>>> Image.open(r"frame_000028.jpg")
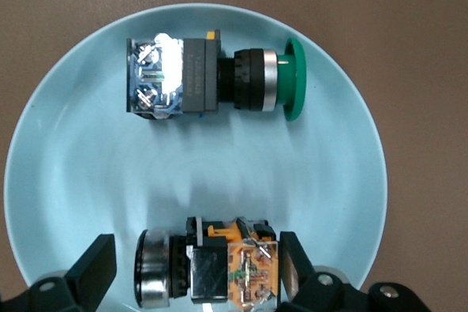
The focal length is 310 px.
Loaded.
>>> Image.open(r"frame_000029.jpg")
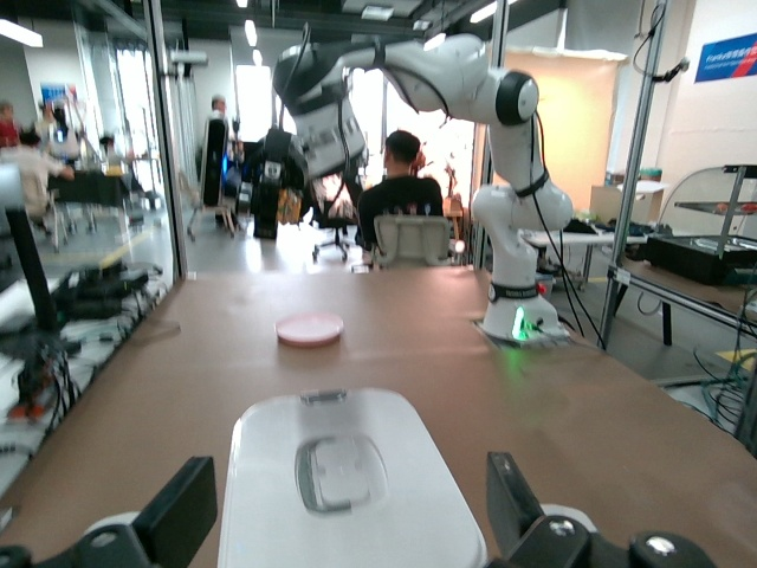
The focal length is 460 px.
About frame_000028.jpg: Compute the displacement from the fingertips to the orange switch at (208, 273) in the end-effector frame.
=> The displacement from the fingertips to the orange switch at (208, 273) in the end-effector frame is 0.6 cm to the right, 0.2 cm down and 2.8 cm back.
